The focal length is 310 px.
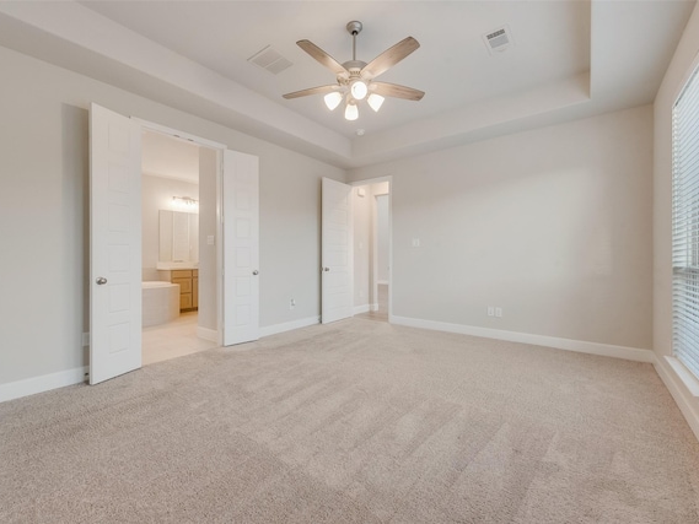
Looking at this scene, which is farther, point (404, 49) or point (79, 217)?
point (79, 217)

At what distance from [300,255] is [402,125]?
2.52m

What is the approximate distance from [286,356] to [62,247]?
7.70 ft

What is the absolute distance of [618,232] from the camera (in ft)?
12.0

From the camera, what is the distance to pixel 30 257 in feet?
8.04

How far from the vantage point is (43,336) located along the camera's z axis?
252cm

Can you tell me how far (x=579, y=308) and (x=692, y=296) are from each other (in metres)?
1.47

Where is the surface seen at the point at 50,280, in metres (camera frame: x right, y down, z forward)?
(-2.58, 0.16, 2.56)

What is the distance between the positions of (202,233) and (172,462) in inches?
131

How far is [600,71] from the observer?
9.54 feet

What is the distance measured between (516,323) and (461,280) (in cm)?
90

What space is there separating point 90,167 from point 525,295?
4.99m

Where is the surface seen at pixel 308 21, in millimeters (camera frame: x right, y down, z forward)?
(-344, -1978, 2550)

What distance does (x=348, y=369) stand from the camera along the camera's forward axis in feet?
10.1

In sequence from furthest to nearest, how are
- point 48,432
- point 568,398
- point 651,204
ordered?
point 651,204 > point 568,398 > point 48,432

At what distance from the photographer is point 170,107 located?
11.1 feet

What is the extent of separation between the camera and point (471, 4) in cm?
244

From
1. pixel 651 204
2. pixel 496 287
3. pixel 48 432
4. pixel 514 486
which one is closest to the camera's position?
pixel 514 486

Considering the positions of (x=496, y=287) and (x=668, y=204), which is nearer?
(x=668, y=204)

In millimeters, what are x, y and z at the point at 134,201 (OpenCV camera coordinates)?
(-2129, -591, 2969)

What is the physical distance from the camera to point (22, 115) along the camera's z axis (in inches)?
95.0

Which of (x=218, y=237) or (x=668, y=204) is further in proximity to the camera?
(x=218, y=237)

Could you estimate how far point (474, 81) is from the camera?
3.54 m
